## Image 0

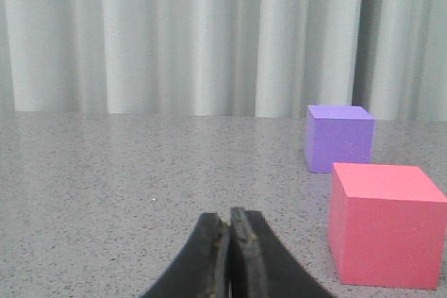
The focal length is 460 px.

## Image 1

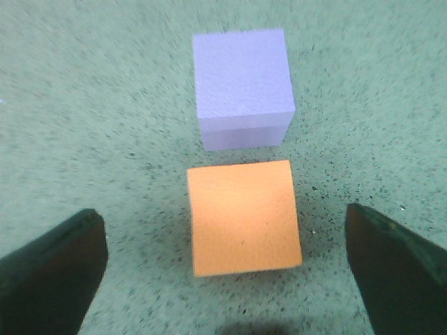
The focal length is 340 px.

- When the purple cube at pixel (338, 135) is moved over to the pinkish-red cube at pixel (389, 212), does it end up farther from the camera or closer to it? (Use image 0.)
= closer
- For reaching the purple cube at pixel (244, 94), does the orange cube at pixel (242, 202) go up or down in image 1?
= up
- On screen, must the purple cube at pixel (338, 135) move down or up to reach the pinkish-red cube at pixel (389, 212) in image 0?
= down
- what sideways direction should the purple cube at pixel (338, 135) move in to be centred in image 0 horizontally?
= left
